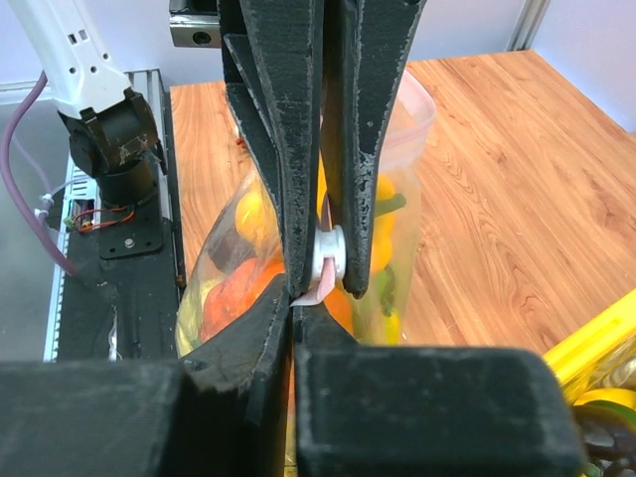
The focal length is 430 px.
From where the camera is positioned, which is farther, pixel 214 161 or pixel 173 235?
pixel 214 161

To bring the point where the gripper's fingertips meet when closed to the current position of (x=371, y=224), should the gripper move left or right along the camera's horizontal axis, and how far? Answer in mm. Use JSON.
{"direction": "right", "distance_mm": 22}

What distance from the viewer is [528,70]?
80.1 centimetres

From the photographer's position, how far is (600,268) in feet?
1.672

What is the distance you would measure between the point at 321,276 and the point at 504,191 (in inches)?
21.35

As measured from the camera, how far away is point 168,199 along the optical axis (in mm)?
552

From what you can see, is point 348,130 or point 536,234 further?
point 536,234

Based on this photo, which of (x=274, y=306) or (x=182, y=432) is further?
(x=274, y=306)

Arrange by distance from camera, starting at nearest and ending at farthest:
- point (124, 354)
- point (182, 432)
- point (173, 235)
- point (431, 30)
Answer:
point (182, 432), point (124, 354), point (173, 235), point (431, 30)

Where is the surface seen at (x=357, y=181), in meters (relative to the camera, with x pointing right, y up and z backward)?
(0.010, 0.014, -0.105)

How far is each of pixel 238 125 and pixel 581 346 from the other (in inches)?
6.34

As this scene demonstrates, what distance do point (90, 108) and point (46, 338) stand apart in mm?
230

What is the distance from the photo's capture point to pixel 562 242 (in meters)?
0.532

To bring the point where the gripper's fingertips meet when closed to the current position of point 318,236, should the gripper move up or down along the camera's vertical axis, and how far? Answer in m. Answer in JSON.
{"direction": "up", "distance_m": 0.018}

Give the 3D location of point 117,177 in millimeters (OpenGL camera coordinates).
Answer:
(-227, 69, -478)

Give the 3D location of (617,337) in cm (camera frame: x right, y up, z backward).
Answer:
(12.6, -4.1, -17.9)

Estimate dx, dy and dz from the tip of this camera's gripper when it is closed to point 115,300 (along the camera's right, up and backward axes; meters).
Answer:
(-0.206, -0.048, -0.297)

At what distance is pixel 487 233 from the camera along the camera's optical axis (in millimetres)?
537

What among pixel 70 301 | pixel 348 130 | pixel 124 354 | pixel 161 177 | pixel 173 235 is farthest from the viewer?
pixel 161 177

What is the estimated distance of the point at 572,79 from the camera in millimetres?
789

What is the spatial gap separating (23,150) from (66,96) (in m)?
0.264

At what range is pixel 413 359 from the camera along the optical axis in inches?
1.36

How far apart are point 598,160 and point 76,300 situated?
727 mm

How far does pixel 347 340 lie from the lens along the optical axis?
3.58 inches

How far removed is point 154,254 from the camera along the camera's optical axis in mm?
486

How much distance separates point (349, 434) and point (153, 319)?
44.7 centimetres

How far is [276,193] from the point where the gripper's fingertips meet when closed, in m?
0.037
